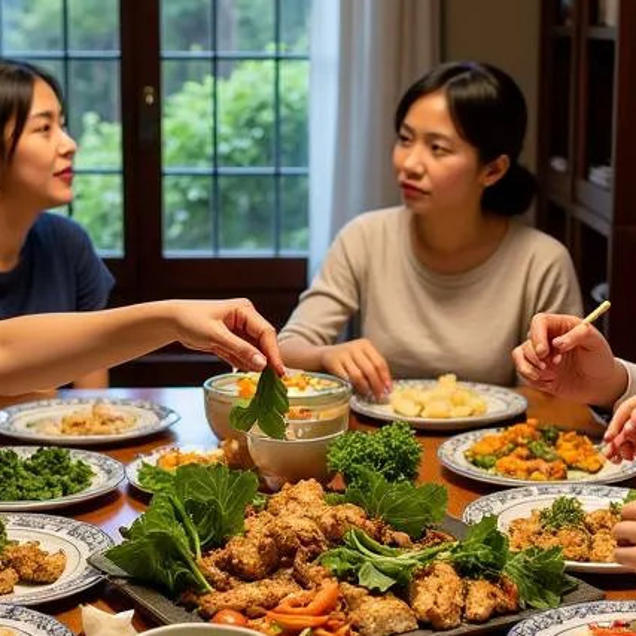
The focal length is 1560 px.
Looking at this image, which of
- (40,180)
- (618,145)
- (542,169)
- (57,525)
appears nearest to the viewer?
(57,525)

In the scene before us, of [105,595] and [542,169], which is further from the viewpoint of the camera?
[542,169]

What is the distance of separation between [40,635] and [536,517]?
62cm

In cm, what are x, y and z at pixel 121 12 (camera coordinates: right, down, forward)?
(-68, -105, 540)

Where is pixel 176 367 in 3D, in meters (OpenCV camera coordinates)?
(-0.51, 0.18, 5.62)

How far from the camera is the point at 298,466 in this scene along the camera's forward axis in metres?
1.97

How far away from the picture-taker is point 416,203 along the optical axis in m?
3.16

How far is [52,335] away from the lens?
7.40 feet

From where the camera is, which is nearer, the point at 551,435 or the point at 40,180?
the point at 551,435

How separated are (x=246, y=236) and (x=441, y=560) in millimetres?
4062

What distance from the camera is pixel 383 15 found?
5.24 metres

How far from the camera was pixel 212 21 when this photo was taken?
17.9ft

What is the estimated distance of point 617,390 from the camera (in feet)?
7.49

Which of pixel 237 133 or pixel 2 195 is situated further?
pixel 237 133

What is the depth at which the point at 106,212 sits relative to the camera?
5.55m

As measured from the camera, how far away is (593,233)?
15.5 feet

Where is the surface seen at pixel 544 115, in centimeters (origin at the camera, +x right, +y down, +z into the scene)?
(79, -71, 544)

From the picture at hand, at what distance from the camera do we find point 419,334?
318 centimetres

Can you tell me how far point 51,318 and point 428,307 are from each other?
3.61ft

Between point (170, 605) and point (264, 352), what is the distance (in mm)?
624

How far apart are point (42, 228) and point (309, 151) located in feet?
7.55

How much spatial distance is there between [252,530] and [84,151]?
13.3 feet

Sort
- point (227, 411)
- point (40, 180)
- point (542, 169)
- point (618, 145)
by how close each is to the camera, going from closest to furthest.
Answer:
point (227, 411)
point (40, 180)
point (618, 145)
point (542, 169)
